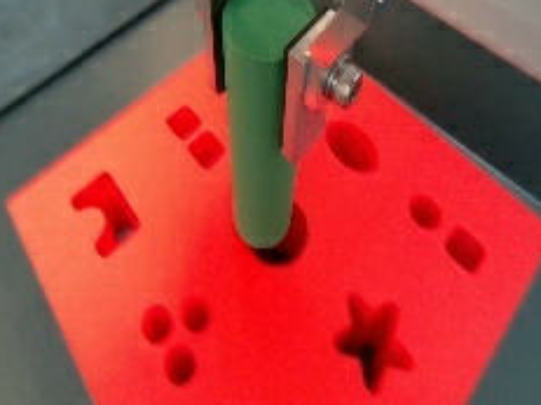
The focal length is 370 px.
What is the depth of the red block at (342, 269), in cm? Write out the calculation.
Actual size ≈ 27.0 cm
Opposite edges: (36, 269), (535, 269)
Size in the image = 535 − 36 = 499 px
Depth = focal length × actual size ÷ size in the image = 370 × 27.0 ÷ 499 = 20.0 cm
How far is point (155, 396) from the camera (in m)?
0.17
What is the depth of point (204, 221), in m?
0.21
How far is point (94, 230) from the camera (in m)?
0.21
